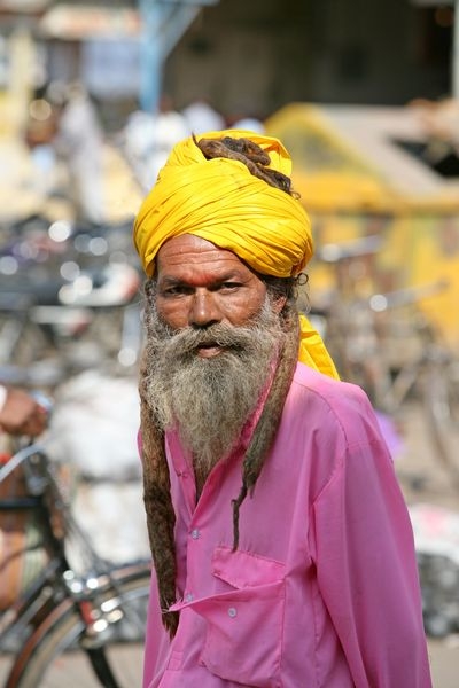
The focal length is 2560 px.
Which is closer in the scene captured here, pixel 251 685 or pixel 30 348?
pixel 251 685

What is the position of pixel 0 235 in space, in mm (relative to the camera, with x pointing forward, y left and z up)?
(23552, 2110, 1000)

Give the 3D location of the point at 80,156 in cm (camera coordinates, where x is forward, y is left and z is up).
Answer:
(2949, 172, 217)

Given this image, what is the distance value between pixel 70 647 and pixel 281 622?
2.35 meters

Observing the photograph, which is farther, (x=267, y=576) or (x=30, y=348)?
(x=30, y=348)

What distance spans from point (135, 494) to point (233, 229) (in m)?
5.13

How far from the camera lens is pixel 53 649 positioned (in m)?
6.34

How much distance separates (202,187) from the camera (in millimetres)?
4332

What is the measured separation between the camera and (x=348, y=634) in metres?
4.06

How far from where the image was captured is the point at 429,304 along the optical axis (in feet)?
57.2

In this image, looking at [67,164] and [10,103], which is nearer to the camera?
[67,164]

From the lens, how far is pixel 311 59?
5327cm

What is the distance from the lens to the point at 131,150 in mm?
16934

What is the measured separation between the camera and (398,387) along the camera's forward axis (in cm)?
1479

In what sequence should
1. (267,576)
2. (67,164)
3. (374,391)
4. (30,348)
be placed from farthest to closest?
(67,164) → (30,348) → (374,391) → (267,576)

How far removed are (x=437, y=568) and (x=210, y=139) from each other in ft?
18.5

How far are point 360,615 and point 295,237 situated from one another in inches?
26.8

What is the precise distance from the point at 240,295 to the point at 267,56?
49.4 metres

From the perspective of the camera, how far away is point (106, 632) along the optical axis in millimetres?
6446

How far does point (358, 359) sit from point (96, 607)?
26.0ft

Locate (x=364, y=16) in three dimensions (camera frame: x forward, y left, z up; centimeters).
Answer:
(5165, -273, 662)

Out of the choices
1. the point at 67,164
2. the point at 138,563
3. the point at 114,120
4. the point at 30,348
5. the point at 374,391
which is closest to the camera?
the point at 138,563

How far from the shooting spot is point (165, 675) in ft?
14.1
